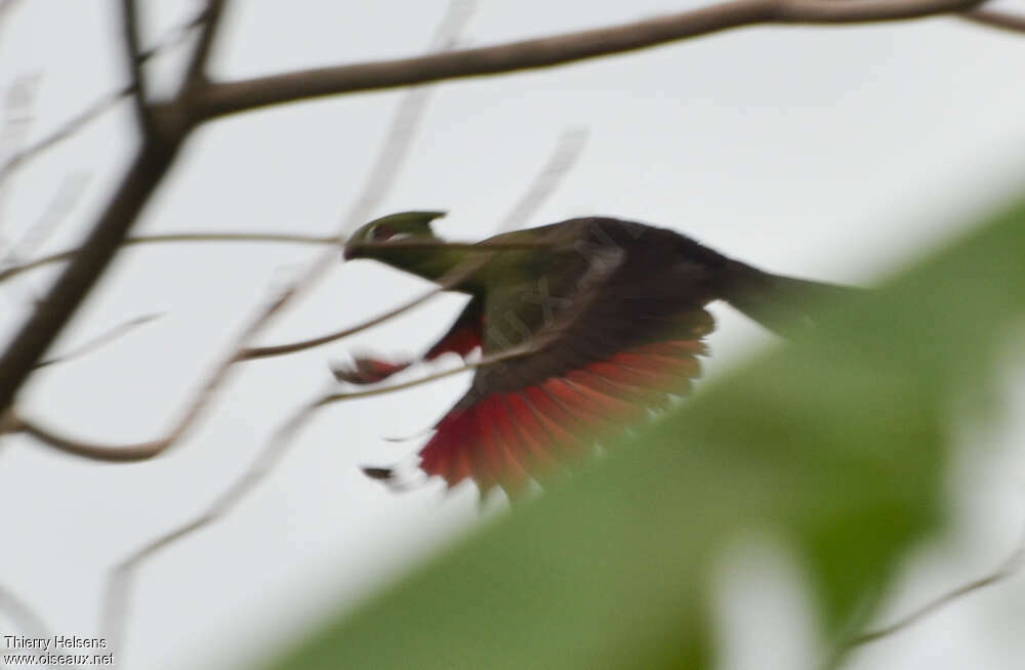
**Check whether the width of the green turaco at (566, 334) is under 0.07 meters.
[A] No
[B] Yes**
[A]

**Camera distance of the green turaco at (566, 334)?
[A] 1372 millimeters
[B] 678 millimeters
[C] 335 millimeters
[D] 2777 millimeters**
[A]

